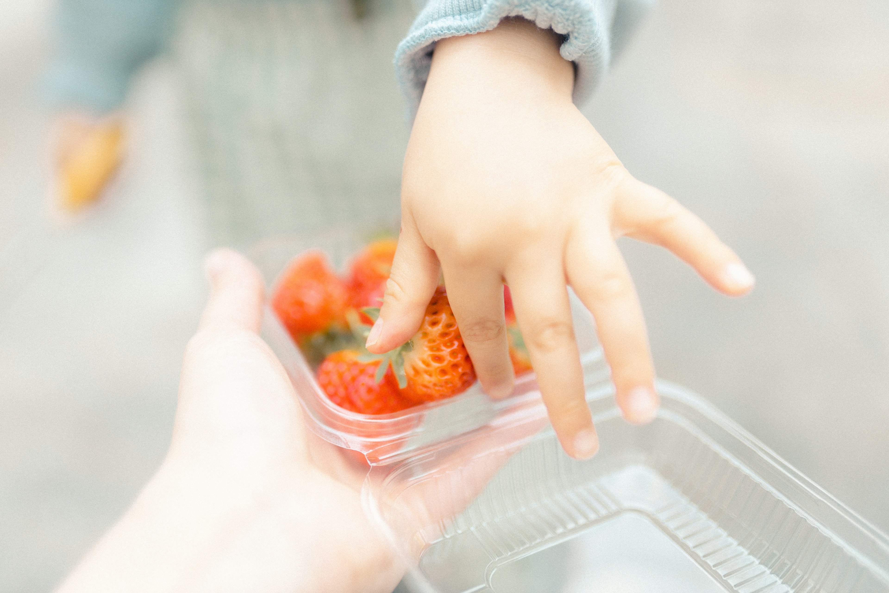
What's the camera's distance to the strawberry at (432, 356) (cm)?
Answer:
21.8 cm
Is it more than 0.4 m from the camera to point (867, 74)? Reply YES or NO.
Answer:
NO
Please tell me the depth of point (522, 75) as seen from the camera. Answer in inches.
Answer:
7.9 in
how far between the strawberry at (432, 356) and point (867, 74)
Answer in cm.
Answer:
19.7 cm
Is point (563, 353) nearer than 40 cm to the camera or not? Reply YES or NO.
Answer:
YES
